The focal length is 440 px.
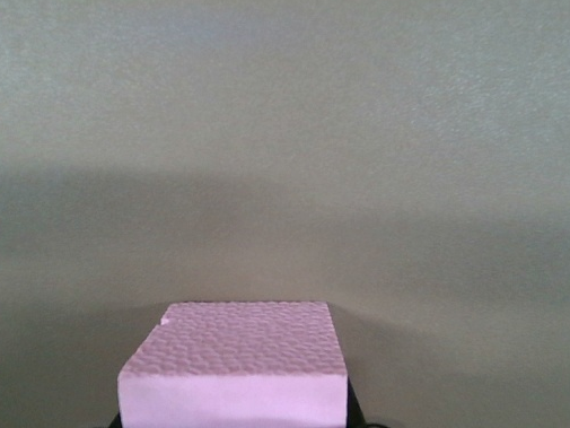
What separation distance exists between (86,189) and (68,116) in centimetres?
2.7

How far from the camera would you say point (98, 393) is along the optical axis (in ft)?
0.57

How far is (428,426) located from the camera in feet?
0.58

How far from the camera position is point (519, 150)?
15.9cm

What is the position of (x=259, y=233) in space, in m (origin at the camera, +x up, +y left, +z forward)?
(-0.007, 0.010, 0.165)

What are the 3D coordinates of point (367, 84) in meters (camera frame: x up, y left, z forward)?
(0.046, -0.029, 0.156)

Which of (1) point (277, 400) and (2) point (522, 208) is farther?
(2) point (522, 208)

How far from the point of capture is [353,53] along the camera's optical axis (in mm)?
155

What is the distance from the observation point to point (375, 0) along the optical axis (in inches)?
5.99

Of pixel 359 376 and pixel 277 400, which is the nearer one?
pixel 277 400

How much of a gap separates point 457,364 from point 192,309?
0.350 ft

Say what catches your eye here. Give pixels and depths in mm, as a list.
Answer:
- light pink block [234,382]: 114 mm

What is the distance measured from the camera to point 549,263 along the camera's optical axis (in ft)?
0.54

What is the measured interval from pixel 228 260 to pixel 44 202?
0.07 metres

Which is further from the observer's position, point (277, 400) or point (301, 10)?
point (301, 10)

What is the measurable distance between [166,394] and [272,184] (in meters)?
0.08

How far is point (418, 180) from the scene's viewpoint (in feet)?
0.53

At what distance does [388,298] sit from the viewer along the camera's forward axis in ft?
0.55
